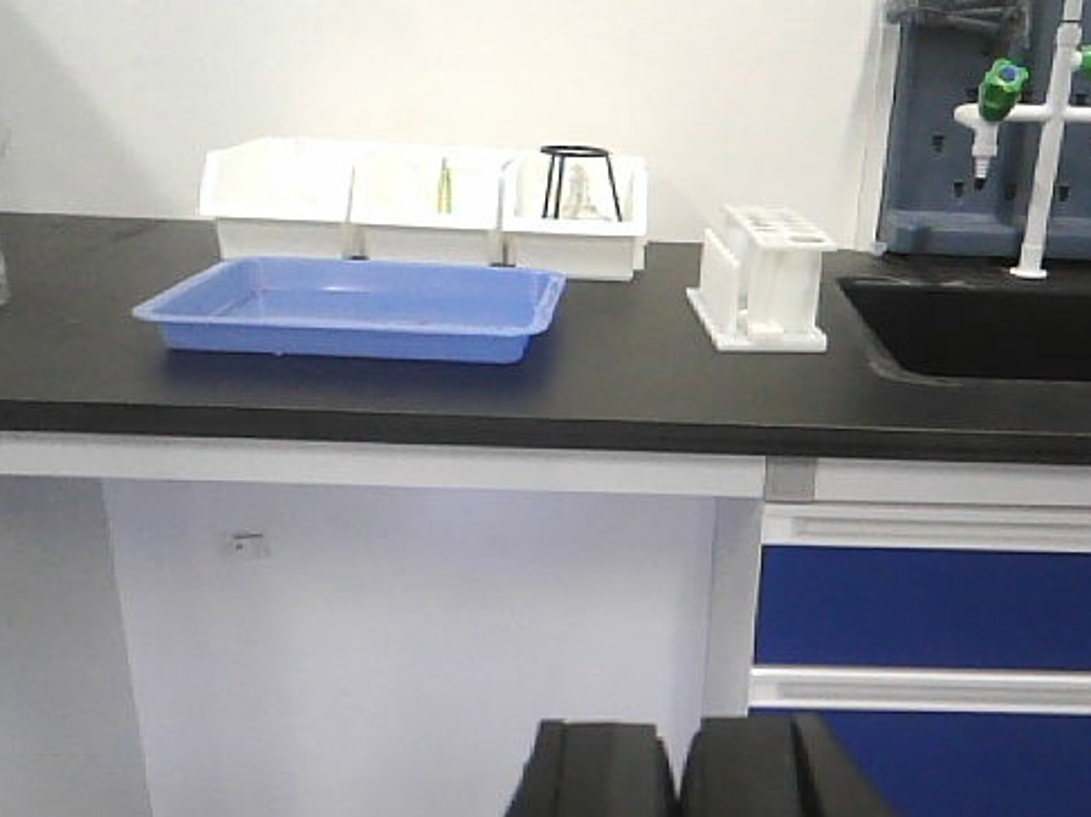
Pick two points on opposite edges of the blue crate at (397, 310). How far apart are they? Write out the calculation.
True size ≈ 33.2 cm
Endpoints: (152, 299), (551, 317)
Size in pixels = √((551 − 152)² + (317 − 299)²) = 399 px
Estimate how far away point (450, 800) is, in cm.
137.1
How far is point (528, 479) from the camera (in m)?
0.823
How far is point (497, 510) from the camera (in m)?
1.232
